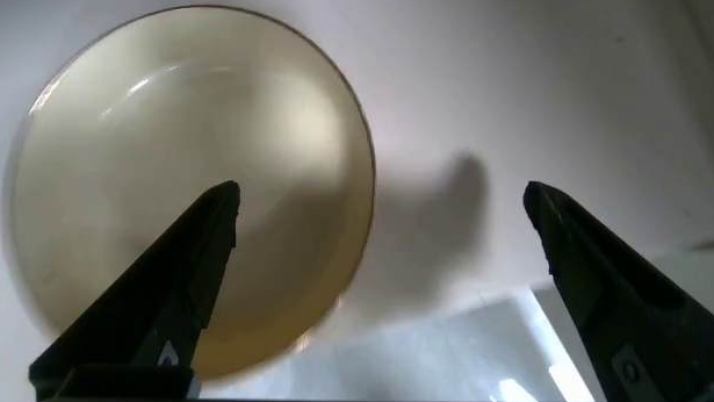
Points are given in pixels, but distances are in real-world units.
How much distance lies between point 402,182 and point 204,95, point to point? 9 cm
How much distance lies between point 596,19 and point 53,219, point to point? 24 cm
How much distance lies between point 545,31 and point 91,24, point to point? 23 cm
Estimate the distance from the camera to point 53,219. 15 cm
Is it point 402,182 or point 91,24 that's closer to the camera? point 402,182
